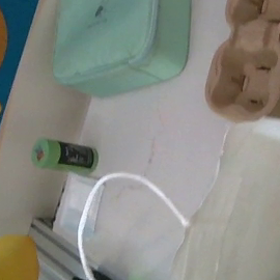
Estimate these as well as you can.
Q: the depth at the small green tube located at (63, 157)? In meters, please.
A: 0.688m, roughly.
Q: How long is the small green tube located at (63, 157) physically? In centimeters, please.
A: 11.6cm or so.
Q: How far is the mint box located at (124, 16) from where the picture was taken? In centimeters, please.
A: About 64.6cm.
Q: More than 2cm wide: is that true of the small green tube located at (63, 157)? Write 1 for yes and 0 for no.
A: 1
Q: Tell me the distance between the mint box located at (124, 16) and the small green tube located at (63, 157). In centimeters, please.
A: Best guess: 25.5cm.
